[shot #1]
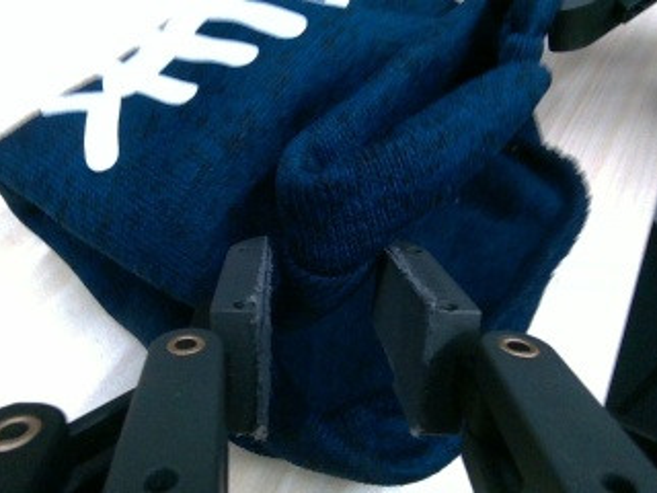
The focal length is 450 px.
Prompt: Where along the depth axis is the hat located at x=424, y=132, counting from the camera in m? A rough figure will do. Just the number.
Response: 0.10

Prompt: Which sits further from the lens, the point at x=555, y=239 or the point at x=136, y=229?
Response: point at x=555, y=239

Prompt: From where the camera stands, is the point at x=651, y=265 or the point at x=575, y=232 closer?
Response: point at x=575, y=232

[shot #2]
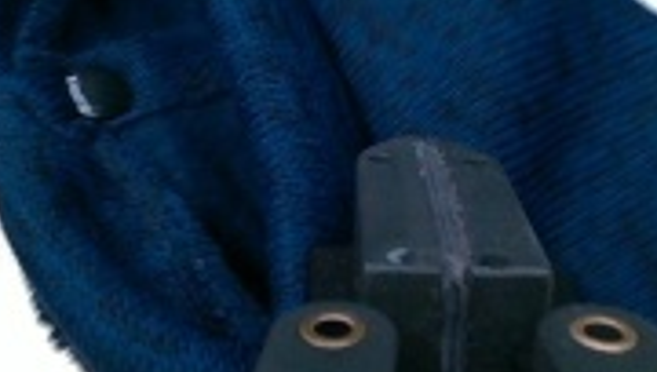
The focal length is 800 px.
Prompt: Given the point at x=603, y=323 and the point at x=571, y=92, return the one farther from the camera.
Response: point at x=571, y=92

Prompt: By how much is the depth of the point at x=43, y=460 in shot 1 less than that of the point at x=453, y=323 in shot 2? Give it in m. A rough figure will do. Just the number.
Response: 0.03

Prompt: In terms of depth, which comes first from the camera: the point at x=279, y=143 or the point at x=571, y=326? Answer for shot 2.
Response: point at x=571, y=326

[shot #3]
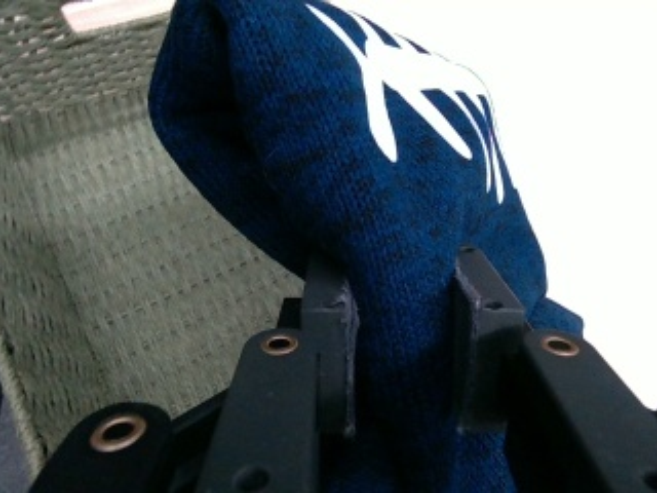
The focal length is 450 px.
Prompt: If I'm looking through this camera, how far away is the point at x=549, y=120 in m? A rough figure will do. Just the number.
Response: 0.46

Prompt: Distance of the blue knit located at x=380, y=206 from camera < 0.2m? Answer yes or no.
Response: Yes

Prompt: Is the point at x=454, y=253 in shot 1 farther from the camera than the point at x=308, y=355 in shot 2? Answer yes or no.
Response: Yes

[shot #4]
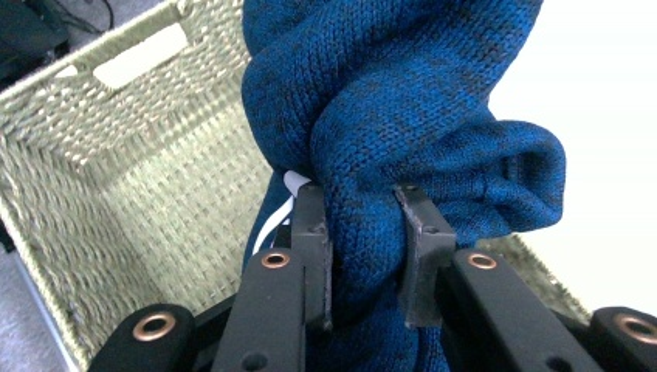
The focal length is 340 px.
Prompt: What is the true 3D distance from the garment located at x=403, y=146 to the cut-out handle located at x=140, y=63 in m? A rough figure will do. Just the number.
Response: 0.29

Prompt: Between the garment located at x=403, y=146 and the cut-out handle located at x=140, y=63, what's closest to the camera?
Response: garment

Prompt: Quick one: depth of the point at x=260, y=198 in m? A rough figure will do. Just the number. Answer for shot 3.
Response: 0.11

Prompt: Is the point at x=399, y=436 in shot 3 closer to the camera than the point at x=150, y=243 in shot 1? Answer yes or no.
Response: Yes

